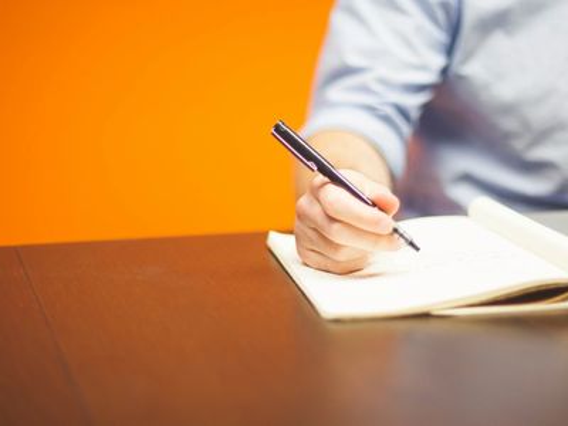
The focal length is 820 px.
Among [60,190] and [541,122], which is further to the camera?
[60,190]

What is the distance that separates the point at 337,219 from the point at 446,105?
0.57m

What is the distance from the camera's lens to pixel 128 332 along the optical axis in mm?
550

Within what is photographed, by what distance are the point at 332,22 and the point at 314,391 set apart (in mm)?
798

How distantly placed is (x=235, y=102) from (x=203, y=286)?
55.0 inches

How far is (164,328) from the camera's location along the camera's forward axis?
559mm

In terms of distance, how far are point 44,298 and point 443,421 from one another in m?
0.35

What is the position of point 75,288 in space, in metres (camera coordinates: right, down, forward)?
(-0.17, 0.06, 0.67)

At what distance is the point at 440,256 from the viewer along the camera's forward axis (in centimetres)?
69

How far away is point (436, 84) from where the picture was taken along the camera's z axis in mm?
1158

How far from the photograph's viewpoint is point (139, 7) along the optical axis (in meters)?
1.90

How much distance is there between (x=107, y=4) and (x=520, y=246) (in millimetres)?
1416

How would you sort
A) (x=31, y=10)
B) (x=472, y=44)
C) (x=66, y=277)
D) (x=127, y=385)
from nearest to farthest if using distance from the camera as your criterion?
(x=127, y=385) < (x=66, y=277) < (x=472, y=44) < (x=31, y=10)

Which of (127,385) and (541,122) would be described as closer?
(127,385)

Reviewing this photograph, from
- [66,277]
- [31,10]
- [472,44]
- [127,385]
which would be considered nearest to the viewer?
[127,385]

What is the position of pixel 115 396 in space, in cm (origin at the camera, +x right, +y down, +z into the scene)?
(-9, 10, 45)

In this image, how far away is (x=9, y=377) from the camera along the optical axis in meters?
0.48

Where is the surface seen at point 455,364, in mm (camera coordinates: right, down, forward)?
(103, 91, 492)

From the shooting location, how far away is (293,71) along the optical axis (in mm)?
2065

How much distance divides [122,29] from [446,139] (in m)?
1.00

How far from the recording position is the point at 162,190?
6.60 feet

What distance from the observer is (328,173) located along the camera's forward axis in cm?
68

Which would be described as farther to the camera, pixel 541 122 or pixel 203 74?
pixel 203 74
